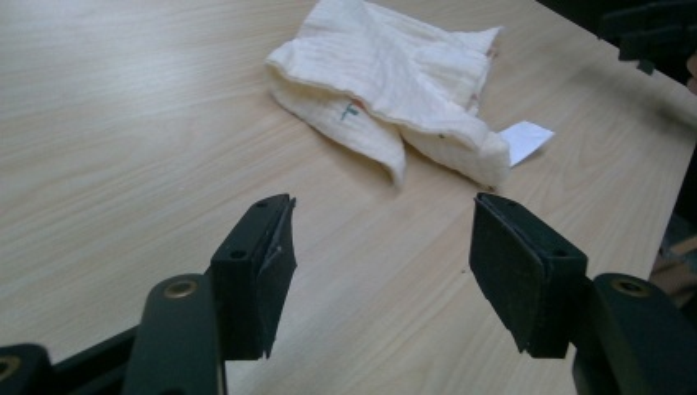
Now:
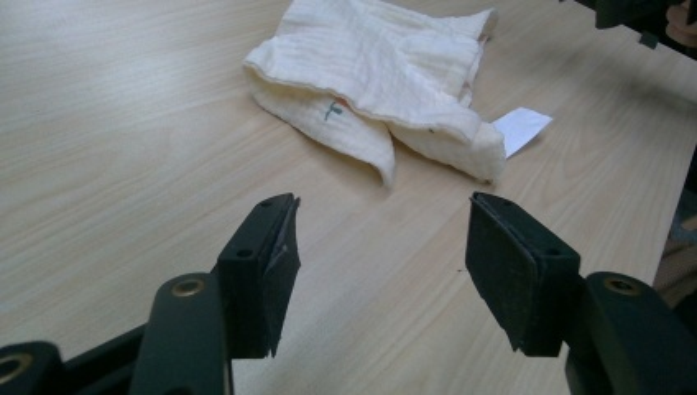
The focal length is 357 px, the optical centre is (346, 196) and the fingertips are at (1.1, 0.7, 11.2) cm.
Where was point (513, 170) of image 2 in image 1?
[515, 179]
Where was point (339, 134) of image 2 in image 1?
[354, 134]
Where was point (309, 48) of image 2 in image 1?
[329, 52]
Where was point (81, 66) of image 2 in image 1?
[101, 56]
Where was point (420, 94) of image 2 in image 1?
[430, 102]
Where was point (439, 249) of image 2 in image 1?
[444, 249]
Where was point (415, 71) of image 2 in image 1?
[426, 80]
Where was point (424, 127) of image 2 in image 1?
[436, 132]
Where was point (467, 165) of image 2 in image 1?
[473, 171]
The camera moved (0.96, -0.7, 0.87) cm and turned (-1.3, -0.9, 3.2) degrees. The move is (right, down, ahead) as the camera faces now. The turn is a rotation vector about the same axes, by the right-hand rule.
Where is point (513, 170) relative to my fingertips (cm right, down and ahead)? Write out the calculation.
Match in image 1: (515, 179)
Lens distortion: small
Without the rotation = (515, 179) rotated by (1.3, 0.9, -3.2) degrees = (521, 161)
Shift in y = 161 - 170 = -9 px, too small to triangulate
Depth: about 23.8 cm
Right of the camera = (x - centre x) * depth / focal length = (513 - 346) * 23.8 / 357 = 11.1 cm
Down from the camera = (y - centre y) * depth / focal length = (170 - 196) * 23.8 / 357 = -1.7 cm
Offset = (right, down, depth) - fingertips = (11.1, -1.7, 23.8) - (1.1, 0.7, 11.2) = (10.0, -2.4, 12.6) cm
Between the fingers? no
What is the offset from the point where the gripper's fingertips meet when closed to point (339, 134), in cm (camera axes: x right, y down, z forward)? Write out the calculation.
Match in image 1: (354, 134)
Lens distortion: small
Without the rotation = (354, 134) rotated by (1.3, 0.9, -3.2) degrees = (356, 125)
Shift in x = 356 - 339 = 17 px
Pixels from centre = 356 - 346 = 10 px
Depth = (focal length * move right - pixels from centre * move ahead) / shift = (357 * 0.96 - 10 * 0.87) / 17 = (342.72 - 8.7) / 17 = 334.02 / 17 = 19.6 cm
Right of the camera = (x - centre x) * depth / focal length = (339 - 346) * 19.6 / 357 = -0.4 cm
Down from the camera = (y - centre y) * depth / focal length = (134 - 196) * 19.6 / 357 = -3.4 cm
Offset = (right, down, depth) - fingertips = (-0.4, -3.4, 19.6) - (1.1, 0.7, 11.2) = (-1.5, -4.1, 8.4) cm
Between the fingers? no
